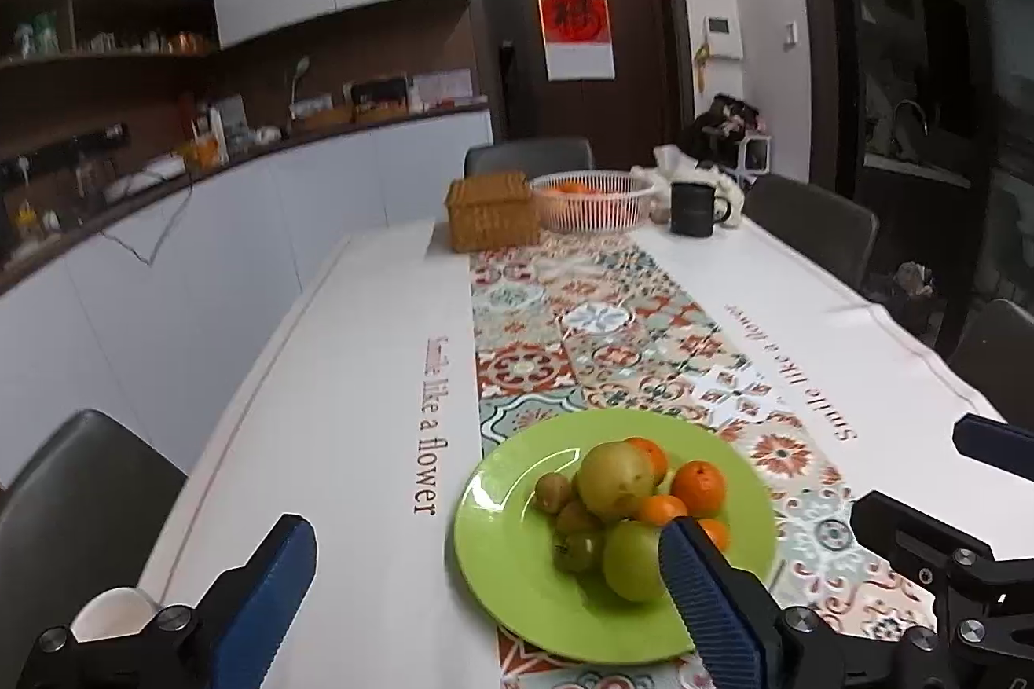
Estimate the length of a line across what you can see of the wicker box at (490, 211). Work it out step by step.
Physical size ≈ 15.0 cm
Edge pixels: (448, 216), (534, 206)
Size in the image = sqrt((534 - 448)^2 + (216 - 206)^2) = 87 px
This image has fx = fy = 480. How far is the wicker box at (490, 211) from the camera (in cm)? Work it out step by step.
Distance = focal length * physical size / size in the image = 480 * 15.0 / 87 = 82.8 cm
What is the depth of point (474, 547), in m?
0.30
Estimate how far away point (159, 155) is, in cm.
144.2
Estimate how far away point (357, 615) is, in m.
0.29
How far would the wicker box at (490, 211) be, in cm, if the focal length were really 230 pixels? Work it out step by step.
Distance = focal length * physical size / size in the image = 230 * 15.0 / 87 = 39.7 cm
